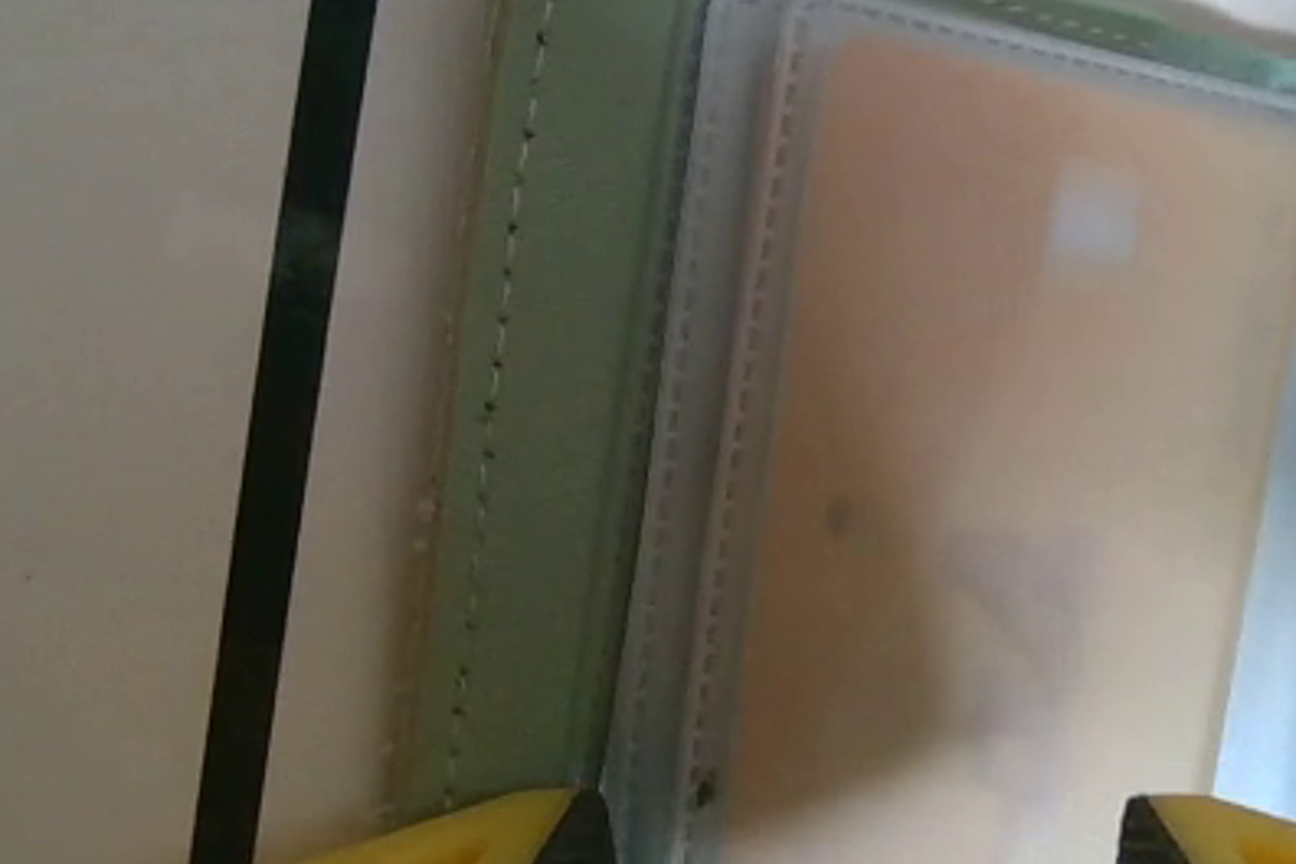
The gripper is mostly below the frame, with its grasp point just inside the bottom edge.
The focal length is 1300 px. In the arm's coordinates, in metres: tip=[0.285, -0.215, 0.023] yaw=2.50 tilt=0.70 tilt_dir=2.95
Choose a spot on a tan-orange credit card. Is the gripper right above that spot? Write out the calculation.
Tan-orange credit card: at (999, 571)
Where the gripper would land: (798, 806)
Offset right in the image ≈ 0.019 m
Offset up in the image ≈ 0.016 m
Image right, in the arm's axes = (cos(yaw), sin(yaw)) = (cos(2.50), sin(2.50)) = (-0.801, 0.598)
Image up, in the arm's axes = (-sin(yaw), cos(yaw)) = (-0.598, -0.801)
Move = offset right × image right + offset up × image up = 0.019 × (-0.801, 0.598) + 0.016 × (-0.598, -0.801) = (-0.025, -0.001) m
New position = tip + move = (0.285, -0.215) + (-0.025, -0.001) = (0.260, -0.216) m
Distance to move = √((-0.025)² + (-0.001)²) = 0.025 m
Lined up (within 0.02 m)? 0.025 ≥ 0.02, so no
